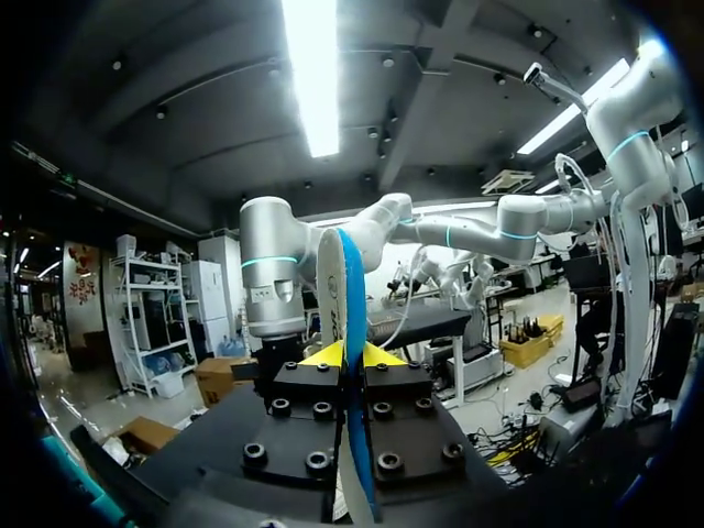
i need the depth for the point at (x=204, y=276)
Report lengths in cm. Answer in a sentence.
I'd say 363 cm.
How much deeper does the point at (x=359, y=188) sit in the image than the point at (x=290, y=149)? Report lengths in cm. Tell me briefly.
Approximately 144 cm.
Is the point at (x=437, y=262) farther from the camera than the point at (x=232, y=266)?
No
Range to the point at (x=415, y=172)? Report lengths in cm. Tell me briefly.
Close to 478 cm.
What depth does the camera see the point at (x=298, y=186) at? Report lengths in cm. Answer in a sentence.
I'd say 458 cm.
Give an estimate of the distance between the point at (x=437, y=262) and the point at (x=415, y=172). Report lengths in cm. Tell me briefly.
About 383 cm.
